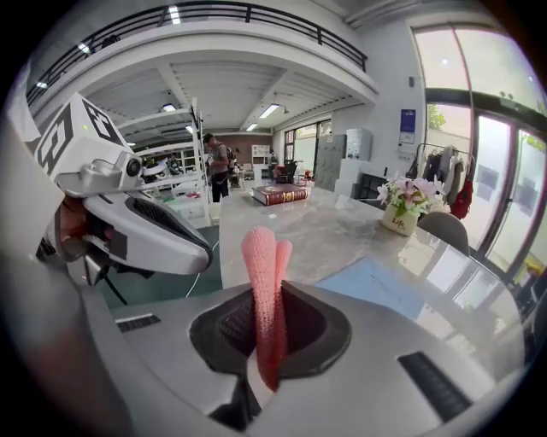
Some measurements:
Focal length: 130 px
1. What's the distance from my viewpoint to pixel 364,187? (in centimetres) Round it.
255 centimetres
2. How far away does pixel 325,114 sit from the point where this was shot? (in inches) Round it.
130 inches
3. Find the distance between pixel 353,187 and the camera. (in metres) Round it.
2.51 metres
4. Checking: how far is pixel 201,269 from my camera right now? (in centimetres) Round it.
9 centimetres
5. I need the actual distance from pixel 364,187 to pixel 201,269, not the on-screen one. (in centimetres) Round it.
329 centimetres
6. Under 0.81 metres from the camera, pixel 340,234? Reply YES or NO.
YES
